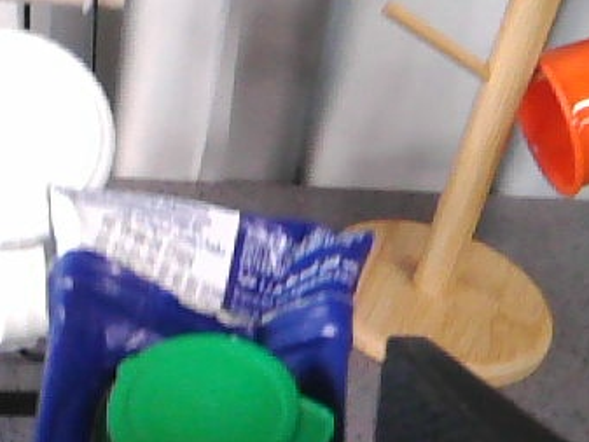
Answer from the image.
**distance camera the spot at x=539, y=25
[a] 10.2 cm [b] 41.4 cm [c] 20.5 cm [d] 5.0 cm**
[b]

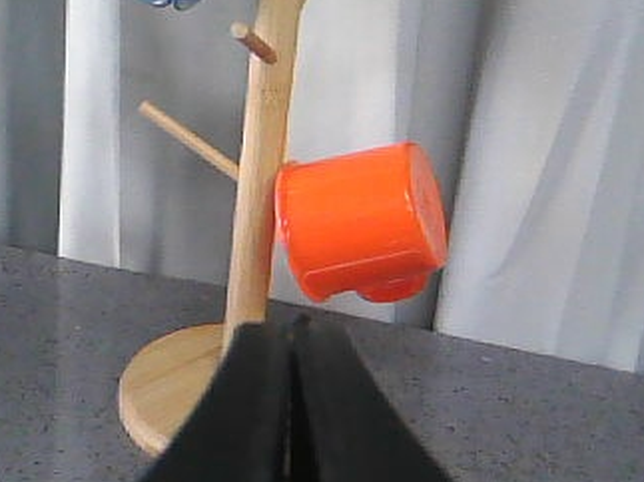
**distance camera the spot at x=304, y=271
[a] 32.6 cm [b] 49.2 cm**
[b]

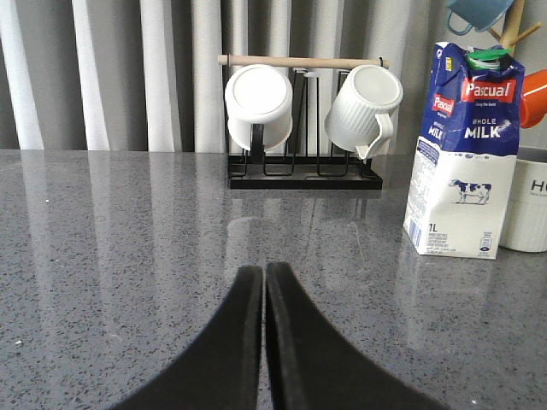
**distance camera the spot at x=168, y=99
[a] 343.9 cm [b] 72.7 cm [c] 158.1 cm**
[b]

